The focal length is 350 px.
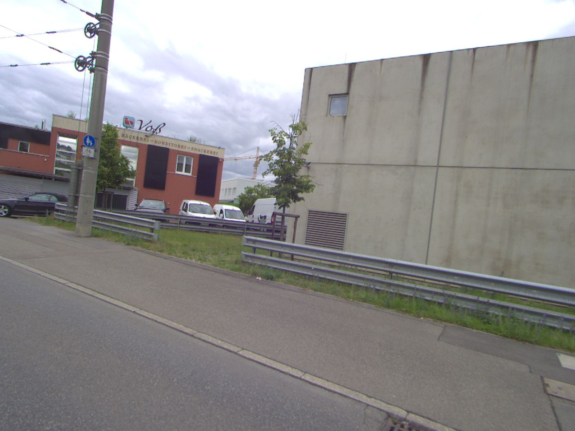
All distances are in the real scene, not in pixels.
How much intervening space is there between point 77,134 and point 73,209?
57.5ft

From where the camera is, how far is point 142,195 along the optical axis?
29.1 m

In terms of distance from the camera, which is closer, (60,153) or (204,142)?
(60,153)

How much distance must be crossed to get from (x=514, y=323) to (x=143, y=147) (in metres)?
28.5

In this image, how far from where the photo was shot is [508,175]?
36.1 ft

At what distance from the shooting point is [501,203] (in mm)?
11026

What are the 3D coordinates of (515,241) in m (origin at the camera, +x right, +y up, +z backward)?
(6.71, -0.75, -10.80)

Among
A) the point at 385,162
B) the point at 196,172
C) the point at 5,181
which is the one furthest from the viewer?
the point at 196,172

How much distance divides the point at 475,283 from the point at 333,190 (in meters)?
6.84

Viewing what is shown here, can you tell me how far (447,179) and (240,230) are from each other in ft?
41.6

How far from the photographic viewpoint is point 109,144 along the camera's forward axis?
55.7ft

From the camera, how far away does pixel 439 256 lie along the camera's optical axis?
11727 millimetres

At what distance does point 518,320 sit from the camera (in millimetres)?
6530

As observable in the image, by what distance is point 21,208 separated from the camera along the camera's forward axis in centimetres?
1702

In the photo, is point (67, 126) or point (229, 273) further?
point (67, 126)

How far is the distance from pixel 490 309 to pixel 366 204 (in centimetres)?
624

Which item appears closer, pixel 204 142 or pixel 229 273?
pixel 229 273

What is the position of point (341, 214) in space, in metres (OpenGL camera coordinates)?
(2.00, 0.02, -13.33)

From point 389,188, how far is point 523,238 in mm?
4106

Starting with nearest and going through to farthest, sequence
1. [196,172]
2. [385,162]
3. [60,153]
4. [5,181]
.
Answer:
[385,162], [5,181], [60,153], [196,172]

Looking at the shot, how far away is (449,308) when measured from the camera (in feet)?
24.5

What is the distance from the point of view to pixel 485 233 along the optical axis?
11.2m

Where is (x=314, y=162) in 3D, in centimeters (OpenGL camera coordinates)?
(104, 199, -1393)
